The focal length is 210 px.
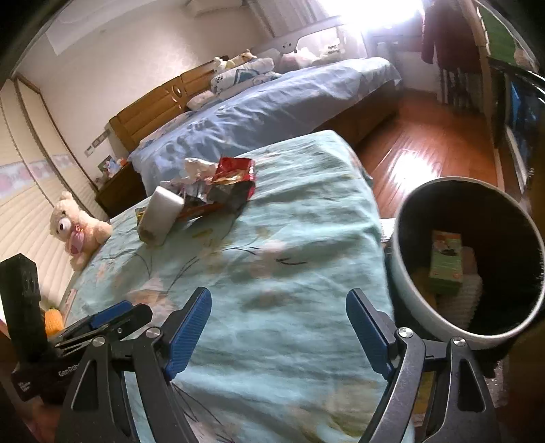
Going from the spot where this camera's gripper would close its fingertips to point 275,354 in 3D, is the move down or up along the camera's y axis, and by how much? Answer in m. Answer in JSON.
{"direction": "down", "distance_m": 0.049}

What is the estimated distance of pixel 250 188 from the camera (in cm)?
25.3

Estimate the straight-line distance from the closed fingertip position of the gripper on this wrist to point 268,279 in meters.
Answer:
0.05

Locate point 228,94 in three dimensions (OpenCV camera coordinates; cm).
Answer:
(-41.9, -121.3, 150.5)

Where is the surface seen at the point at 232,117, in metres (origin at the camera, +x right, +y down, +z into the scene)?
(-0.147, -0.382, 0.603)

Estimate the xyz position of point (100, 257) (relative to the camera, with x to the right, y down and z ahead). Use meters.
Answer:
(-0.451, 0.059, 0.396)

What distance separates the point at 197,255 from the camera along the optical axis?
241 mm

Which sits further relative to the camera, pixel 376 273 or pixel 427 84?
pixel 427 84

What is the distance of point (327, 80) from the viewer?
0.78 metres

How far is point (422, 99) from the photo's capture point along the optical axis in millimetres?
1460

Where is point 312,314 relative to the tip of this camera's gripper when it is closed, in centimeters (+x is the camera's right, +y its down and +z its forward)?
(2.5, 2.2, 1.5)

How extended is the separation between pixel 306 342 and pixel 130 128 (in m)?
2.67

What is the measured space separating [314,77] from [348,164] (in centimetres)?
81.3

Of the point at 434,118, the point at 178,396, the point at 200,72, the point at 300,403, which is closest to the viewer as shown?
the point at 300,403

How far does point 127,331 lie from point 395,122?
181.7 cm

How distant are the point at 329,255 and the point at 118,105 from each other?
281.7cm

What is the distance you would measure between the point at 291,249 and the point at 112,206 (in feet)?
7.71

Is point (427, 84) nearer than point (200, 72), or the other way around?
point (427, 84)

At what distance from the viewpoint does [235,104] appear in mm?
638

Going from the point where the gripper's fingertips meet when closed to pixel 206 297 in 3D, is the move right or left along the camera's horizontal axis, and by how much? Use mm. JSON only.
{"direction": "left", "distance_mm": 40}

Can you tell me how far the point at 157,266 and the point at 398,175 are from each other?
1072 mm

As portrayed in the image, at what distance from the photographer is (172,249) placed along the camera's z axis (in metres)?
0.27

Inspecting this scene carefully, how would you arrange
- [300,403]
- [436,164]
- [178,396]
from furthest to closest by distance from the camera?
[436,164], [178,396], [300,403]

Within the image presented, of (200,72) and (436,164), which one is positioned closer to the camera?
(436,164)

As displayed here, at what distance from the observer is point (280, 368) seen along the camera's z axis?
124mm

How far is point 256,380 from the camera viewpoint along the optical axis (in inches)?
4.79

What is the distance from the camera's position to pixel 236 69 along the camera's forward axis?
4.532ft
